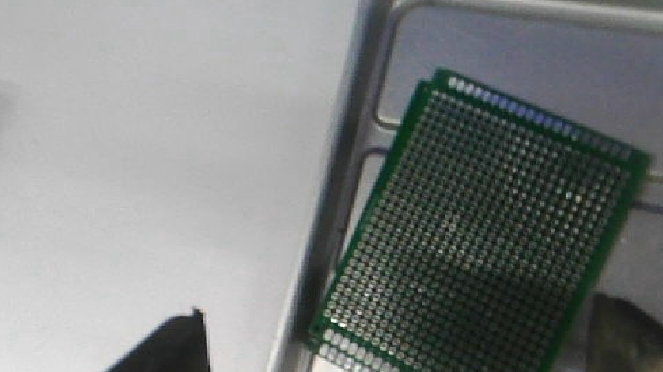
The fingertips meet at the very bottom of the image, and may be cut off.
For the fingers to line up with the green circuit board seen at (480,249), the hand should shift 0.9 in right.
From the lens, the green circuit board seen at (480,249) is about 7.1 in away.
